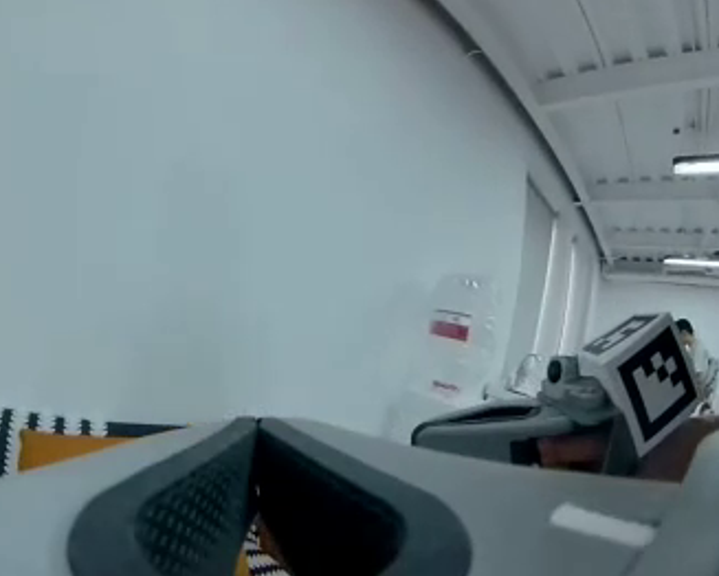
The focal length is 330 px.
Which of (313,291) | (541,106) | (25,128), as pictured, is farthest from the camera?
(541,106)

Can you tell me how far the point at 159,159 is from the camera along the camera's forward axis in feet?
2.418

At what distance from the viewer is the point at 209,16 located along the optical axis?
30.65 inches

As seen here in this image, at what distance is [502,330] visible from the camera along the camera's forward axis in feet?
8.171

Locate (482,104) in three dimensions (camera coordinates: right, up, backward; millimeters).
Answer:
(901, 1222, -2137)

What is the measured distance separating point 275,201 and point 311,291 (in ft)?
1.105

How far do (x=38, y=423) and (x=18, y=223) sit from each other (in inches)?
19.82

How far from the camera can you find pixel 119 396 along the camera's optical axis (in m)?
0.714

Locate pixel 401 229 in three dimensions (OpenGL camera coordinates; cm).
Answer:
(19.0, 25.6, -149.8)

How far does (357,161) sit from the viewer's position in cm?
127.4

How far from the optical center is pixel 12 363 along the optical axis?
508mm

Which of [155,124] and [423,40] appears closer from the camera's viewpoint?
[155,124]

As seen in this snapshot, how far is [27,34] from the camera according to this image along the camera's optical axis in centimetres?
41.7

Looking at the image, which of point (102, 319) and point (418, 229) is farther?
point (418, 229)

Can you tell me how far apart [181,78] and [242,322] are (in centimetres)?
76.7

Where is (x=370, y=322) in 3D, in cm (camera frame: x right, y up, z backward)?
(4.7, -13.9, -139.1)

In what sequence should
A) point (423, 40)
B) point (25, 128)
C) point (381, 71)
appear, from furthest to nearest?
point (423, 40) → point (381, 71) → point (25, 128)

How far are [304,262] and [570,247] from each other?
4762mm

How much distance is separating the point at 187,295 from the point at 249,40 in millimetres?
871

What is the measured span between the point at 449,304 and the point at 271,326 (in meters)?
0.757

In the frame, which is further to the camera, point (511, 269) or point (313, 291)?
point (511, 269)

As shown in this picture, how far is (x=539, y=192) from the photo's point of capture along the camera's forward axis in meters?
3.567

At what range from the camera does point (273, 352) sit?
106.2 cm
